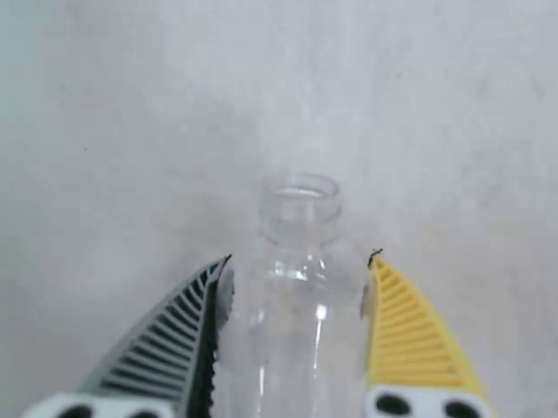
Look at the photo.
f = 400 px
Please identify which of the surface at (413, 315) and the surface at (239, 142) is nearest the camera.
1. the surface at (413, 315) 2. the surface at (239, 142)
1
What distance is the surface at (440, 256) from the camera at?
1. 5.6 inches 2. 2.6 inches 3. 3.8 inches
1
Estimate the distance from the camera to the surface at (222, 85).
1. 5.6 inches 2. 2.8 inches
1
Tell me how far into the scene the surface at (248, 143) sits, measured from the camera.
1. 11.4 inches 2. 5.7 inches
2
